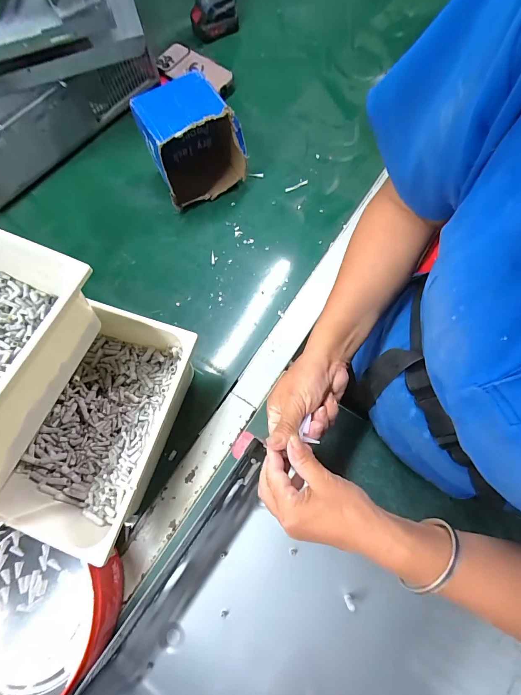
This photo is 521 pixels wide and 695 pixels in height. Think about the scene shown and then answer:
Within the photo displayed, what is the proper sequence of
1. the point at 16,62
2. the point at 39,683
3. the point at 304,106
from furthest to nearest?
the point at 304,106 → the point at 16,62 → the point at 39,683

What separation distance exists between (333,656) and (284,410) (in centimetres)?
33.5

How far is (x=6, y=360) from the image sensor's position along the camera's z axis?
0.40 m

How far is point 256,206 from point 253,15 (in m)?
0.40

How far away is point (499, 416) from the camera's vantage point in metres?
0.21

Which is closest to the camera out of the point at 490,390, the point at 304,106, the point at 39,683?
the point at 490,390

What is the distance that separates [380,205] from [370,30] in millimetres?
611

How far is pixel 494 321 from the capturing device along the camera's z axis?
20.2 cm

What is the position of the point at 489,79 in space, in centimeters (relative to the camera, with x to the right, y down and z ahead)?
(12.7, -14.8, 19.3)

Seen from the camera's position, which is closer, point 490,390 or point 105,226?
point 490,390

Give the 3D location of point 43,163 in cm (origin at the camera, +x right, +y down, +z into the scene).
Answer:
(-37.7, -31.7, 60.0)

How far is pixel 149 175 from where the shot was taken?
62.1 centimetres

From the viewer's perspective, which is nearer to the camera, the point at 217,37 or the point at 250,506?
the point at 250,506

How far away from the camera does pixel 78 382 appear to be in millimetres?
500

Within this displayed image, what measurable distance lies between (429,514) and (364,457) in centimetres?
11.5

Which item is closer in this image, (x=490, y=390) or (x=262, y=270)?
(x=490, y=390)

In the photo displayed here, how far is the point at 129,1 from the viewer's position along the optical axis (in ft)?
1.84

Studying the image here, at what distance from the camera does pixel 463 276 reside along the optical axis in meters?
0.22

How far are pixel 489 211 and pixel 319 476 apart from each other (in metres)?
0.22

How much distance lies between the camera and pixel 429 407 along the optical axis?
1.083 feet

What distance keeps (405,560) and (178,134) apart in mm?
560

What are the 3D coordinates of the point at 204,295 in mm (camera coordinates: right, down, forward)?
(-94, -85, 566)

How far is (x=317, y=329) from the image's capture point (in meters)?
0.33
